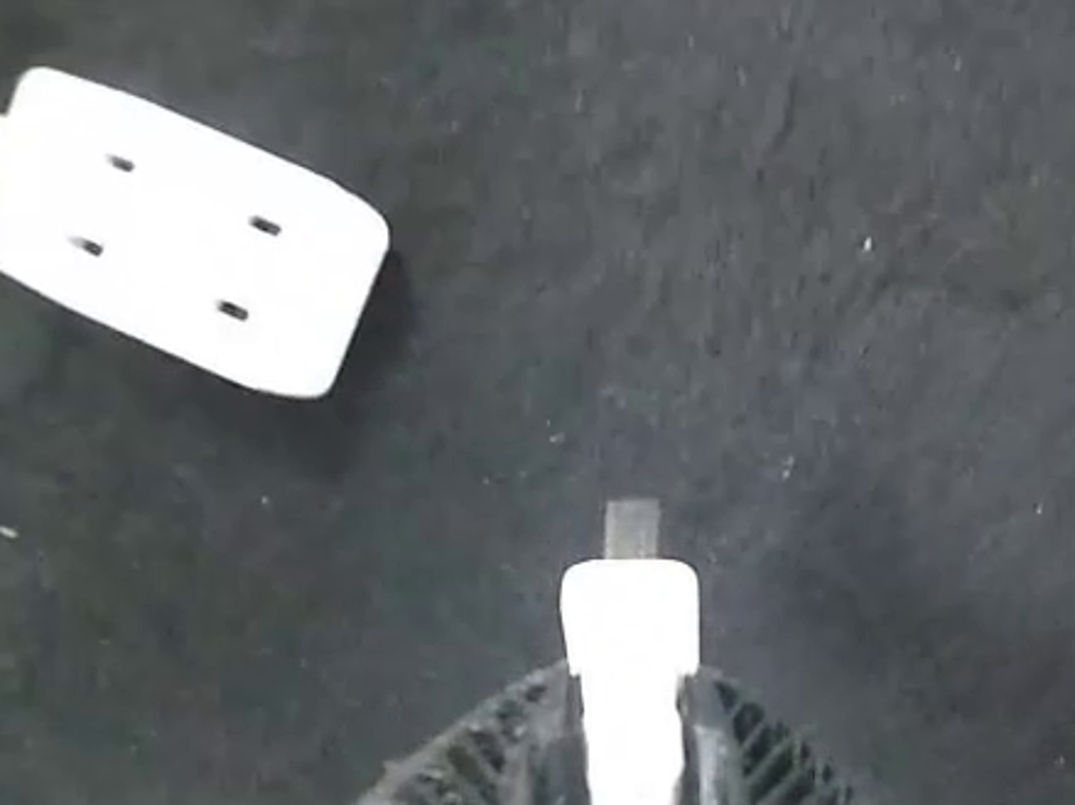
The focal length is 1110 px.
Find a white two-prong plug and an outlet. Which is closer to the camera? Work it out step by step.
White two-prong plug: pixel (627, 639), depth ≈ 11.8 cm
Outlet: pixel (180, 229), depth ≈ 14.5 cm
Comparison: 11.8 < 14.5
Answer: white two-prong plug
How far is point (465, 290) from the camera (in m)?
0.17
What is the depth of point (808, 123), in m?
0.16
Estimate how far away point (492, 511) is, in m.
0.17
